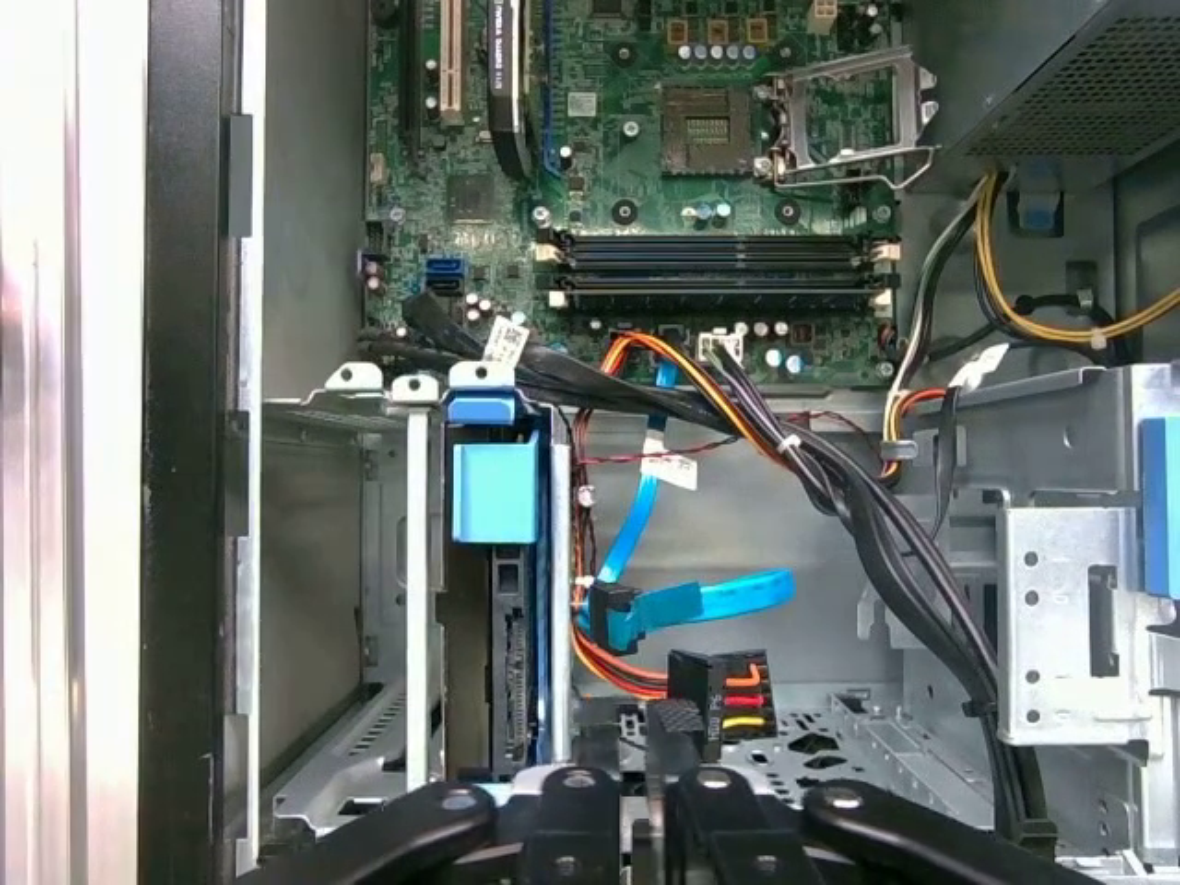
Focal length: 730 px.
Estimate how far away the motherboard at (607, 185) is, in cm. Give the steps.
True span ≈ 24.2 cm
Opposite edges: (368, 177), (895, 195)
Span in pixels = √((895 - 368)² + (195 - 177)²) = 527 px
Distance from the camera = focal length · true span / span in pixels = 730 · 24.2 / 527 = 33.5 cm
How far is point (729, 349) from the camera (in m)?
0.305
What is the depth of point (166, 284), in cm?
17.8
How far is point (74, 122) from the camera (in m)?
0.362
